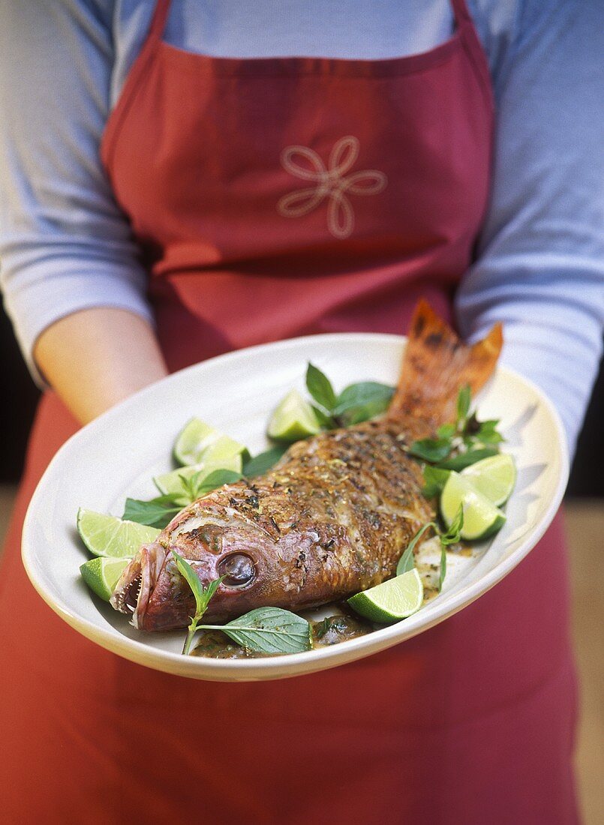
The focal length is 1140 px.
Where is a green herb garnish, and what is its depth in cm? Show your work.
Location: (247, 625)
Edge pixels: (176, 565), (308, 648)
Size in the image = √((308 - 176)² + (648 - 565)²) = 156 px
Actual size ≈ 8.8 cm
Distance from the camera = focal length · actual size / size in the image = 1140 · 8.8 / 156 = 64.3 cm
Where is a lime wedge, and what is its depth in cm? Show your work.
Location: (190, 470)
Edge pixels: (155, 485), (241, 460)
Size in the image = √((241 - 155)² + (485 - 460)²) = 90 px
Actual size ≈ 6.1 cm
Distance from the camera = focal length · actual size / size in the image = 1140 · 6.1 / 90 = 77.3 cm
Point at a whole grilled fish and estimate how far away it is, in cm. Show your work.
Location: (313, 502)
Edge pixels: (141, 628), (501, 344)
Size in the image = √((501 - 141)² + (628 - 344)²) = 459 px
Actual size ≈ 28.8 cm
Distance from the camera = focal length · actual size / size in the image = 1140 · 28.8 / 459 = 71.5 cm
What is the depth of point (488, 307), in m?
0.97
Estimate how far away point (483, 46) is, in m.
0.89
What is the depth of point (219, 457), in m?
0.78
